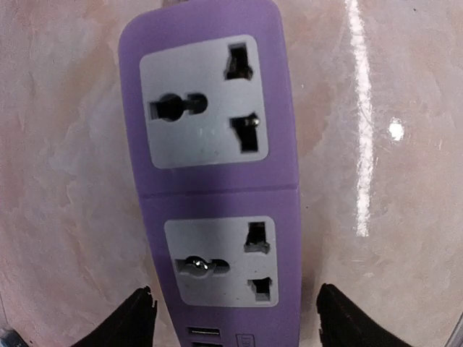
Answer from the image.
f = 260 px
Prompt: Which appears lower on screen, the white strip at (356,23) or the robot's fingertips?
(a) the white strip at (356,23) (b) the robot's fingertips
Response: (b) the robot's fingertips

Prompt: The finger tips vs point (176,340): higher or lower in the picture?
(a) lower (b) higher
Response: (b) higher

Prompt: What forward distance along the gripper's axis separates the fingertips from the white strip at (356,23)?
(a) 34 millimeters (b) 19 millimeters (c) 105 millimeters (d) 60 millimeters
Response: (a) 34 millimeters

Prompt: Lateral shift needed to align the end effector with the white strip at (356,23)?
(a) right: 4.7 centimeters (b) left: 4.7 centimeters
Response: (a) right: 4.7 centimeters

